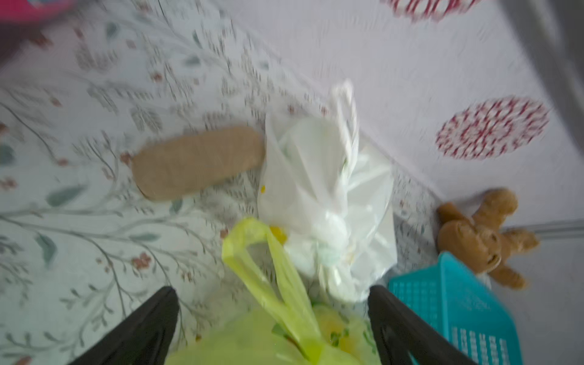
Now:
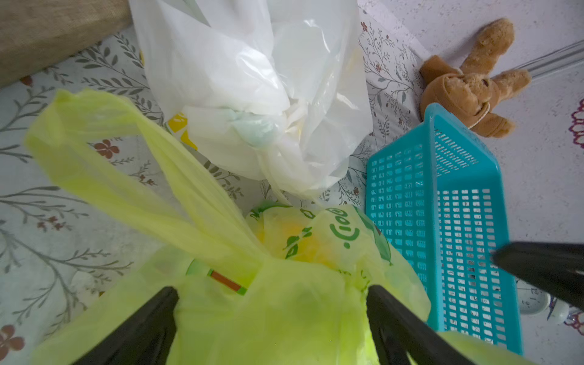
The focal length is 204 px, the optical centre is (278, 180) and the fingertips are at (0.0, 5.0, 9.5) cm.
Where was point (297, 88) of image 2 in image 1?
[352, 233]
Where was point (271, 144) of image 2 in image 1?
[334, 265]
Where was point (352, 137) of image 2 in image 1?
[381, 264]
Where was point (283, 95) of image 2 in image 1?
[347, 238]
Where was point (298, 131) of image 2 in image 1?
[350, 259]
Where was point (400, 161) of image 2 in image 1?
[418, 291]
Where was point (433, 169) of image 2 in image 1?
[444, 308]
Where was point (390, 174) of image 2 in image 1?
[409, 299]
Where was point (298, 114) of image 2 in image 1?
[352, 248]
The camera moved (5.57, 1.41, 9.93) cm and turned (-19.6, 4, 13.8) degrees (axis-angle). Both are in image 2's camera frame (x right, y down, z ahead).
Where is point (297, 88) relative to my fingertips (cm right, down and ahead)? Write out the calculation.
In image 1: (352, 233)
Lens distortion: small, but non-square pixels can throw off triangulation
Depth by eye ≈ 13.3 cm
Right of the camera ≈ 1.3 cm
Down from the camera ≈ -5.6 cm
From the fingertips = (right, down, depth) - fingertips = (1.3, -5.6, 13.3) - (0.0, 5.0, 9.5) = (1.3, -10.6, 3.8) cm
Between the fingers? no
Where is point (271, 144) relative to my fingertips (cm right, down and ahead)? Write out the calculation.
In image 1: (334, 265)
Lens distortion: small
Corrected for the turn = (334, 265) rotated by (19.6, -4, -13.8) degrees = (325, 178)
Parallax in x = 325 - 271 = 54 px
Pixels from centre = 325 - 278 = 47 px
Depth = (focal length * move right - pixels from centre * move ahead) / parallax = (204 * 5.57 - 47 * 9.93) / 54 = (1136.28 - 466.71) / 54 = 669.57 / 54 = 12.4 cm
Right of the camera ≈ -0.4 cm
Down from the camera ≈ -2.0 cm
From the fingertips = (right, down, depth) - fingertips = (-0.4, -2.0, 12.4) - (0.0, 5.0, 9.5) = (-0.4, -7.0, 2.9) cm
Between the fingers? no
